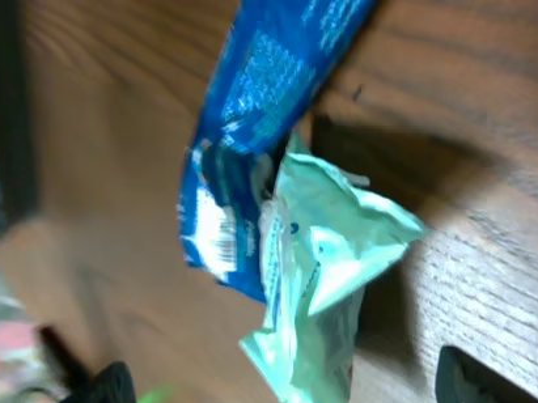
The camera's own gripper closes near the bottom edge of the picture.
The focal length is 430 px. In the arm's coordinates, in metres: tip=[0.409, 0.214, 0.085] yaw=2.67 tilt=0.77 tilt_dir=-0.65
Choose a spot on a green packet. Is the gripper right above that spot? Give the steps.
Green packet: pixel (339, 233)
Going straight down, the gripper lands at: (450, 271)
Gap right in the picture ≈ -0.023 m
Gap up in the picture ≈ 0.019 m
Picture right, in the arm's axes = (cos(yaw), sin(yaw)) = (cos(2.67), sin(2.67)) = (-0.891, 0.454)
Picture up, in the arm's axes = (-sin(yaw), cos(yaw)) = (-0.454, -0.891)
Move = gap right × picture right + gap up × picture up = -0.023 × (-0.891, 0.454) + 0.019 × (-0.454, -0.891) = (0.012, -0.027) m
Target = tip + move = (0.409, 0.214) + (0.012, -0.027) = (0.421, 0.187) m
Length of the move = √(0.012² + (-0.027)²) = 0.030 m
Lined up (within 0.02 m)? 0.030 ≥ 0.02, so no
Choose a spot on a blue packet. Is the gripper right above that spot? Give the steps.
Blue packet: pixel (291, 34)
Going straight down, the gripper lands at: (450, 271)
Gap right in the picture ≈ -0.053 m
Gap up in the picture ≈ 0.084 m
Picture right, in the arm's axes = (cos(yaw), sin(yaw)) = (cos(2.67), sin(2.67)) = (-0.891, 0.454)
Picture up, in the arm's axes = (-sin(yaw), cos(yaw)) = (-0.454, -0.891)
Move = gap right × picture right + gap up × picture up = -0.053 × (-0.891, 0.454) + 0.084 × (-0.454, -0.891) = (0.009, -0.099) m
Target = tip + move = (0.409, 0.214) + (0.009, -0.099) = (0.418, 0.115) m
Length of the move = √(0.009² + (-0.099)²) = 0.099 m
Lined up (within 0.02 m)? 0.099 ≥ 0.02, so no
